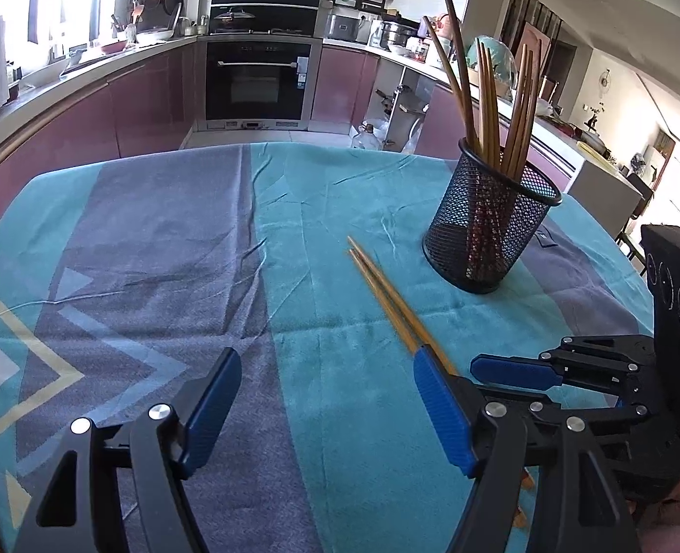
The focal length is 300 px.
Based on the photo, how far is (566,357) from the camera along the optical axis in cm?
13.6

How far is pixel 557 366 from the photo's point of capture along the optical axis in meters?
0.137

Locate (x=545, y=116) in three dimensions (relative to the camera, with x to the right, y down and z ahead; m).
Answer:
(0.857, -0.648, 0.884)

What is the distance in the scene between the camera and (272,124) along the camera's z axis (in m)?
2.113

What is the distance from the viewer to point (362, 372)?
0.529ft

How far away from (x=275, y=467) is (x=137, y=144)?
1271 millimetres

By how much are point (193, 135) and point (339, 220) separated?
2.233m

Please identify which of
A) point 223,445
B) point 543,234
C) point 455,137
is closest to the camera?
point 223,445

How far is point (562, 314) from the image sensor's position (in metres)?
0.227

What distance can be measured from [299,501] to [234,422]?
0.163 ft

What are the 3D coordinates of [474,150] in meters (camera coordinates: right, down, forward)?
(0.103, -0.095, 0.196)

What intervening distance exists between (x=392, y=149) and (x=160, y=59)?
4.740 feet

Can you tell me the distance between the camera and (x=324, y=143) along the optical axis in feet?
6.832

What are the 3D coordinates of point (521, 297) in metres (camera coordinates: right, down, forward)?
(0.163, 0.019, 0.233)

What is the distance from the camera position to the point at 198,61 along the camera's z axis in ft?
5.082

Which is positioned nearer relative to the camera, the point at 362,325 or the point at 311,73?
the point at 362,325

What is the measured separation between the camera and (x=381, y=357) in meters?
0.171

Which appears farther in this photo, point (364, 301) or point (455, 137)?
point (455, 137)

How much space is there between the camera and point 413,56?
1.455m

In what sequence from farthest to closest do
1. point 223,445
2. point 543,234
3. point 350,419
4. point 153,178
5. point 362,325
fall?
1. point 543,234
2. point 153,178
3. point 362,325
4. point 350,419
5. point 223,445

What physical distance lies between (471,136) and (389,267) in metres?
0.120

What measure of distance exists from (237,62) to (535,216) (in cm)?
226.5

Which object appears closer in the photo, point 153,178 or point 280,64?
point 153,178
